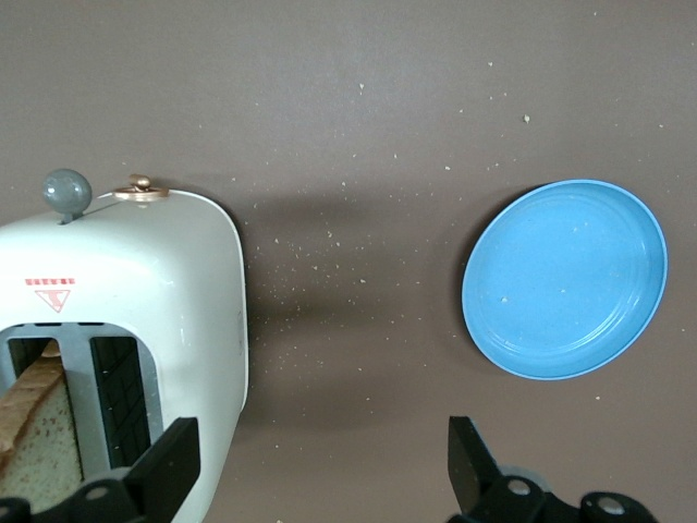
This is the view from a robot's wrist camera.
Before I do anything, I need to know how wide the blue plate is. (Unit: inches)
7.8 inches
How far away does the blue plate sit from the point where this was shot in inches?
16.0 inches
